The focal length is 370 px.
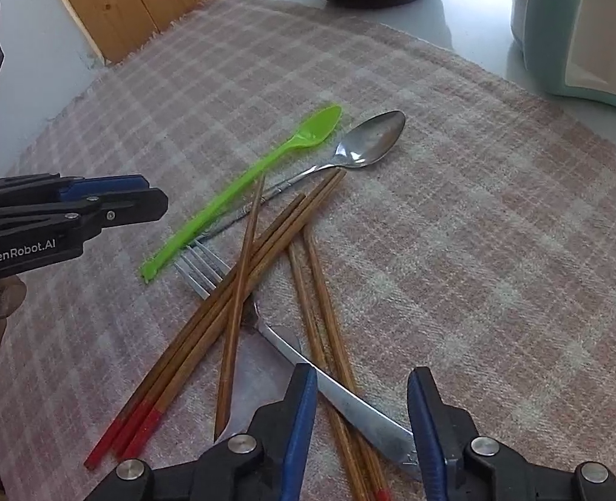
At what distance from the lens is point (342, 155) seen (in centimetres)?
23.2

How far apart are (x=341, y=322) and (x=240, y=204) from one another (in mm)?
105

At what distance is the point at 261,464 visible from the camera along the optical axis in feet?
0.24

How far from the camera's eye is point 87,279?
10.02 inches

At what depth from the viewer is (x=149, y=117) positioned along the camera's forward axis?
33.9 cm

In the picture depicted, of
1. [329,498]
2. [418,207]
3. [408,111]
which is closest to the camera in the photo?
[329,498]

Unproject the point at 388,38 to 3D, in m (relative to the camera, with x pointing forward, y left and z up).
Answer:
(0.295, -0.066, 0.194)

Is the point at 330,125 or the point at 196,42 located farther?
the point at 196,42

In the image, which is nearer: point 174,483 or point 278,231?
point 174,483

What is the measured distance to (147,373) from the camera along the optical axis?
201mm

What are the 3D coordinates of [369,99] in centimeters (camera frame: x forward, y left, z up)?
(25.7, -4.2, 11.1)

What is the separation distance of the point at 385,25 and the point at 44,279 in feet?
1.28

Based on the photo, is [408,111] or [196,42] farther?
[196,42]

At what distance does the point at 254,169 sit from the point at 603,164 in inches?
9.10

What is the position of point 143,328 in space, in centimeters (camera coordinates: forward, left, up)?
(21.6, 10.5, -4.7)

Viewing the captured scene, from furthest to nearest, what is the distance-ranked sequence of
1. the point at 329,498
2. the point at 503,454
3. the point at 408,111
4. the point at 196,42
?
the point at 196,42, the point at 408,111, the point at 329,498, the point at 503,454

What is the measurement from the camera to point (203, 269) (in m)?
0.22

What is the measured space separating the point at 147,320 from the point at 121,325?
24 mm

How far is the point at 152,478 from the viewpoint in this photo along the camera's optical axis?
0.222 feet

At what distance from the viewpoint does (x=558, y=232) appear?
16.9 cm

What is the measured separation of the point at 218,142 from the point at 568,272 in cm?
25.6

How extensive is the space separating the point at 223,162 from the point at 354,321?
0.16m

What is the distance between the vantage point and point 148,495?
6.2 centimetres
